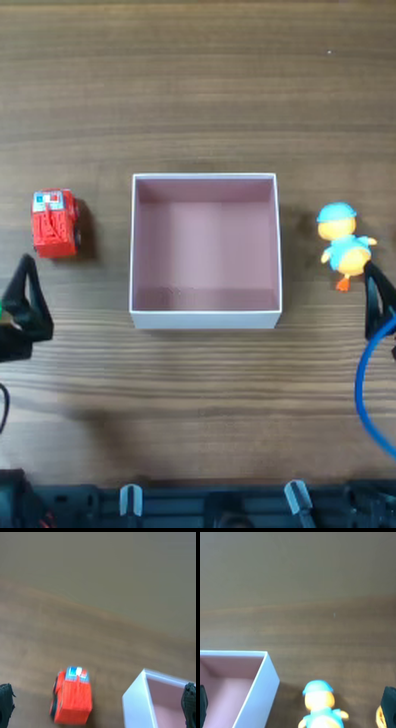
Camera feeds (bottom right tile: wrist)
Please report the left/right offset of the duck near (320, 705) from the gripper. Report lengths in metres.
0.040 metres to the right.
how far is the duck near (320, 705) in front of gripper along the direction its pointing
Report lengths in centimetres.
13.9 centimetres forward.
